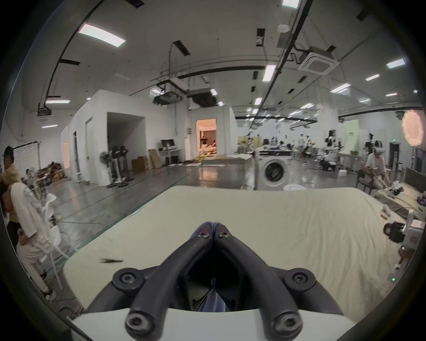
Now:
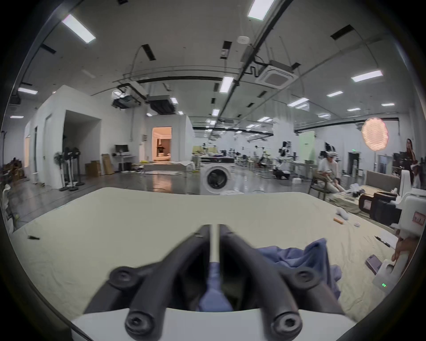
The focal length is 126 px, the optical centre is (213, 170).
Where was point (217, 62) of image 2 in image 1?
[254, 51]
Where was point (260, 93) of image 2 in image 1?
[300, 78]
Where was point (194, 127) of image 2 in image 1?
[236, 117]
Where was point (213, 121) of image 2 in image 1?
[256, 110]
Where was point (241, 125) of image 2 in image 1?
[283, 112]
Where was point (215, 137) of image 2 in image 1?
[256, 125]
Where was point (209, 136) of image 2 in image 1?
[250, 125]
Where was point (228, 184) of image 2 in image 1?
[284, 177]
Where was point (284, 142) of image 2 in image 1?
[330, 132]
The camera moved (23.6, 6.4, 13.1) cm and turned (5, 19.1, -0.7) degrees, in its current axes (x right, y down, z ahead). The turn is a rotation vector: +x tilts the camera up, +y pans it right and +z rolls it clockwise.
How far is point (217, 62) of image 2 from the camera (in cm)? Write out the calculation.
In image 1: (254, 51)
Lens distortion: too large to triangulate
Depth: about 435.4 cm
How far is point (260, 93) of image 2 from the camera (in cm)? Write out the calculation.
In image 1: (300, 78)
Lens distortion: too large to triangulate
Depth: about 697.2 cm
